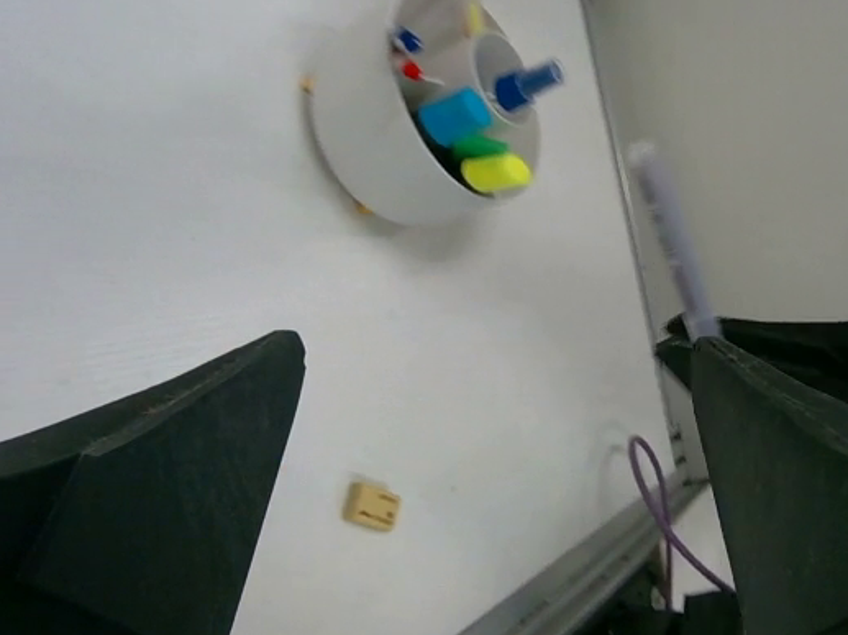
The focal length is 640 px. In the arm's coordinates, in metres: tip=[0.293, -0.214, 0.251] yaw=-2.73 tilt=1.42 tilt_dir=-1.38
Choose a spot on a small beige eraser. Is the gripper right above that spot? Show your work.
Small beige eraser: at (371, 507)
Where the gripper would land: (65, 439)
Offset right in the image ~ 0.167 m
Offset up in the image ~ -0.017 m
Image right, in the arm's axes = (cos(yaw), sin(yaw)) = (cos(-2.73), sin(-2.73)) = (-0.916, -0.400)
Image up, in the arm's axes = (-sin(yaw), cos(yaw)) = (0.400, -0.916)
Move = offset right * image right + offset up * image up = 0.167 * (-0.916, -0.400) + (-0.017) * (0.400, -0.916) = (-0.160, -0.051) m
Goal = tip + move = (0.293, -0.214) + (-0.160, -0.051) = (0.133, -0.265) m
Length of the move = sqrt((-0.160)**2 + (-0.051)**2) = 0.168 m
Lined up (within 0.02 m)? 0.168 >= 0.02, so no
